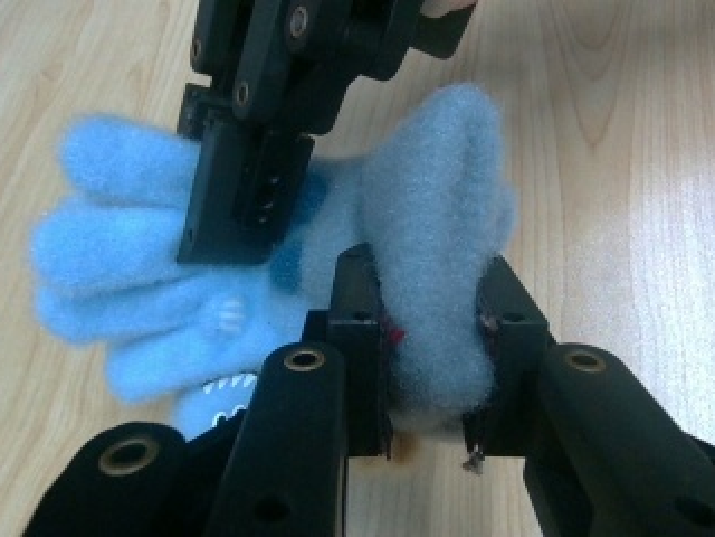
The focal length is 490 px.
> How far into the scene is point <74, 63>, counting from the camera in meters?
Around 0.274 meters
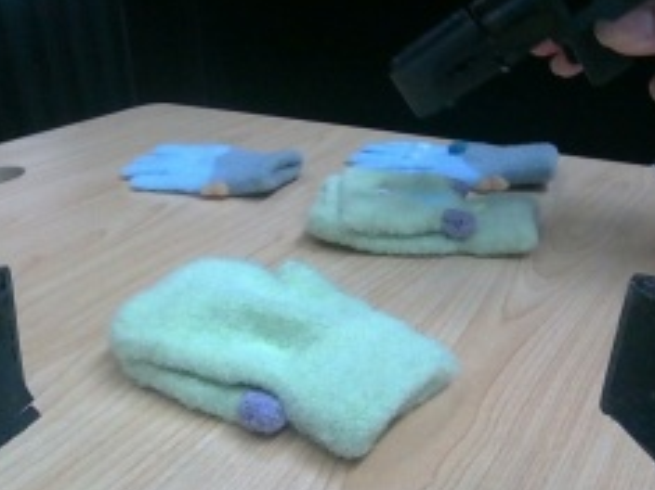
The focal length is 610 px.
> How far into the scene is point <216, 293>, counting from the camera in meters?
Around 0.223 meters
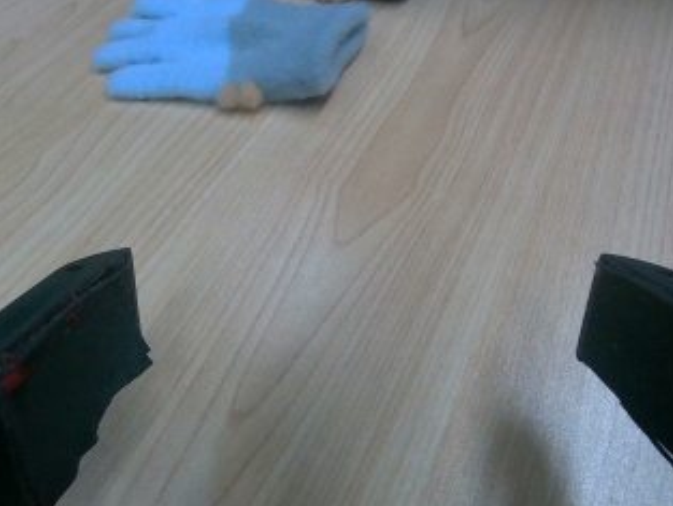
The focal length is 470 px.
> How far into the scene is point <659, 199>, counting from the camera in meters?
Around 0.147 meters
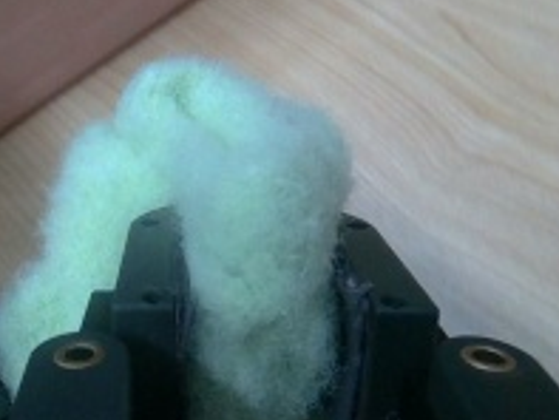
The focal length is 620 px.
> How far into the scene is point <26, 305>, counting from the camera in meters?
Around 0.090 meters
